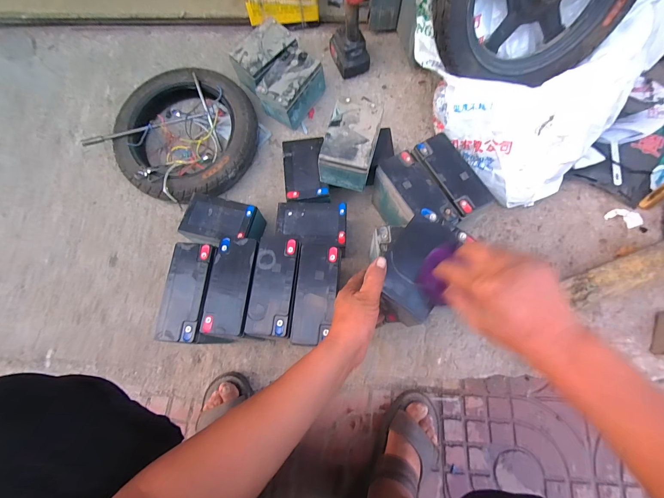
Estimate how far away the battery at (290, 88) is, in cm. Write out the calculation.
Endpoints: (313, 57), (270, 117)
True span ≈ 18.4 cm
Span in pixels = √((313 - 270)² + (117 - 57)²) = 74 px
Focal length ≈ 300 px
Distance = focal length · true span / span in pixels = 300 · 18.4 / 74 = 74.6 cm
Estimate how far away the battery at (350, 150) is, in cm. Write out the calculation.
Endpoints: (364, 97), (339, 187)
True span ≈ 19.5 cm
Span in pixels = √((364 - 339)² + (187 - 97)²) = 93 px
Distance = focal length · true span / span in pixels = 300 · 19.5 / 93 = 62.9 cm
